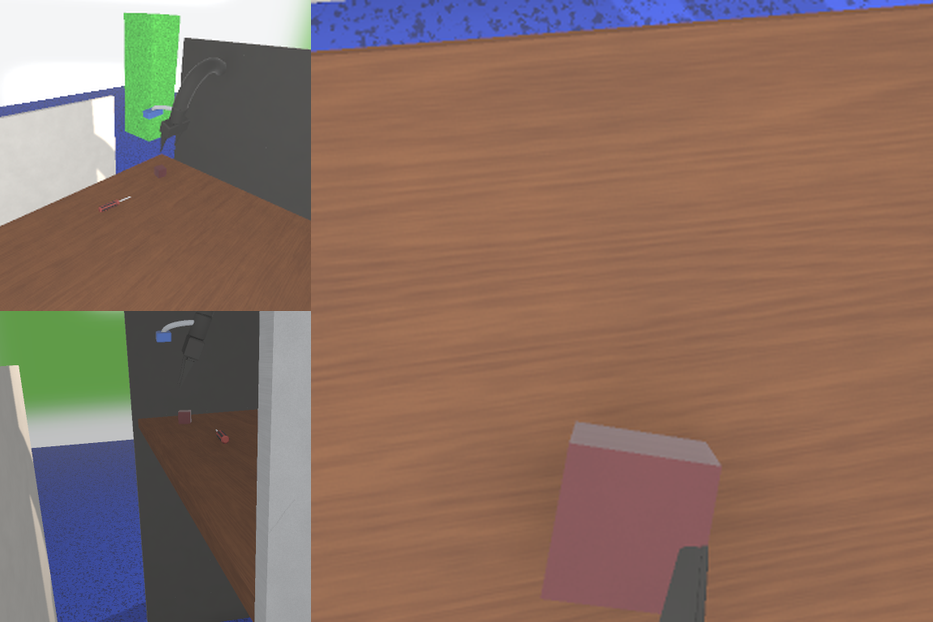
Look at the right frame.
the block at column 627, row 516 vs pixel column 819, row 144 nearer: The block at column 627, row 516
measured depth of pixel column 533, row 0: 1154 mm
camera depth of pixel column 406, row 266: 231 mm
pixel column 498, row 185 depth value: 231 mm
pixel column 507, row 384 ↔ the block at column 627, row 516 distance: 54 mm
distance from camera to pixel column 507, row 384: 232 mm
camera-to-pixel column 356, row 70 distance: 231 mm
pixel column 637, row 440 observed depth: 215 mm
